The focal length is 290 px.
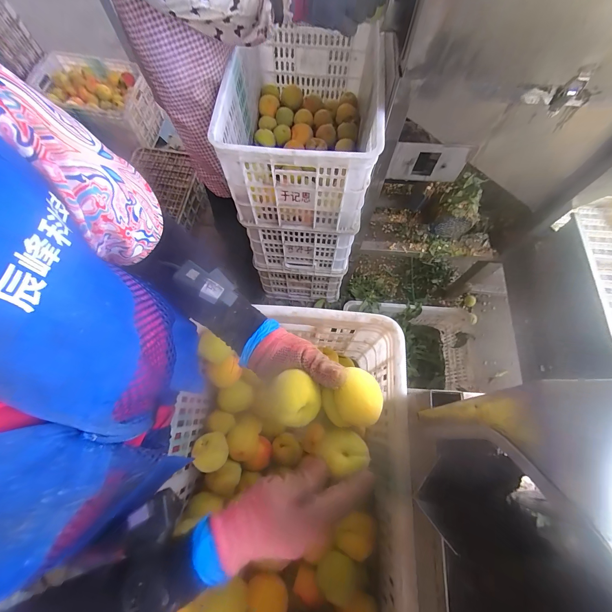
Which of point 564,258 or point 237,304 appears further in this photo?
point 564,258

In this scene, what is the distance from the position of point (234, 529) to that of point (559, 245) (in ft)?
4.301

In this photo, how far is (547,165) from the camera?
791 mm

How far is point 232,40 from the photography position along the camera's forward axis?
0.550 meters

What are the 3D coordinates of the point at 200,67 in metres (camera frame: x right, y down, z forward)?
(-0.217, -0.492, 0.605)

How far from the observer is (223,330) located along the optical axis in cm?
36.6

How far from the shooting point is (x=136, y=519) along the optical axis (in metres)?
0.285

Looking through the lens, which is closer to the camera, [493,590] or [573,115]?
[493,590]

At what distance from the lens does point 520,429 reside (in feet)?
0.564

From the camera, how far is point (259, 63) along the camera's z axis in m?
0.845

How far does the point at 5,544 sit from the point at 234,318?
0.239 meters

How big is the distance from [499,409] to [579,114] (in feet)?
2.695

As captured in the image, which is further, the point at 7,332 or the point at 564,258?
the point at 564,258

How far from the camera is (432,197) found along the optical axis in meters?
1.025

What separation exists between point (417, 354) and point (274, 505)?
1.167 m

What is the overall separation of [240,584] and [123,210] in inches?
20.09

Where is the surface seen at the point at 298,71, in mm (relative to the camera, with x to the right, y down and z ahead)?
(-24, -694, 871)

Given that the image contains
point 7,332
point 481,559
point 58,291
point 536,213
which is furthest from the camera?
point 536,213

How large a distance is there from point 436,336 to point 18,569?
1.476 metres

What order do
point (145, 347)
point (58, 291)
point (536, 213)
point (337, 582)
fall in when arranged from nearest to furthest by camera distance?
point (58, 291) < point (145, 347) < point (337, 582) < point (536, 213)

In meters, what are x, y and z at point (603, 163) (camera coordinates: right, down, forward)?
(0.754, -0.361, 0.745)

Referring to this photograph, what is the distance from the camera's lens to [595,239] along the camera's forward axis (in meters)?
1.139

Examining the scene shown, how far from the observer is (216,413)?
0.567 m
